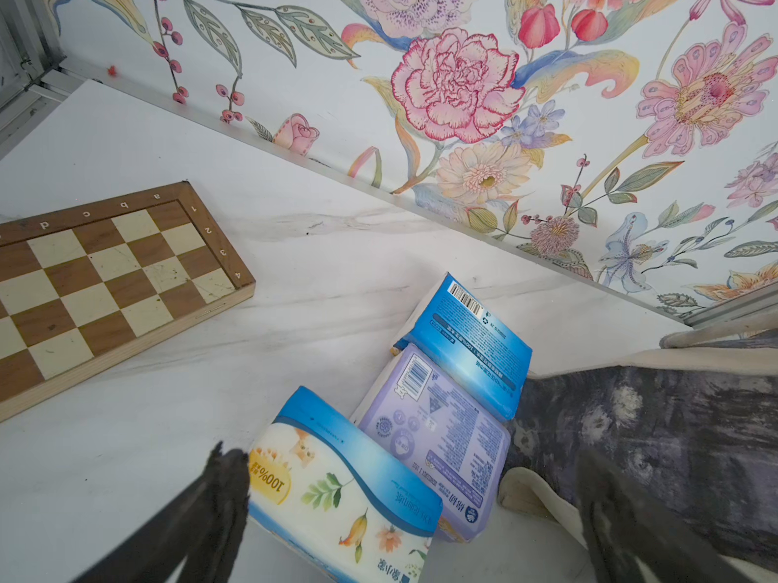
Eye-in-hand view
Can you tell me whether the canvas bag at (x=743, y=418) is within 60 cm of the gripper's fingertips in a straight line? Yes
To bring the wooden chessboard at (x=71, y=287) to the canvas bag at (x=743, y=418), is the motion to the right or to the left in the image? Right
Quick one: in the image, is the canvas bag at (x=743, y=418) down or up from the wooden chessboard at (x=71, y=287)? Down
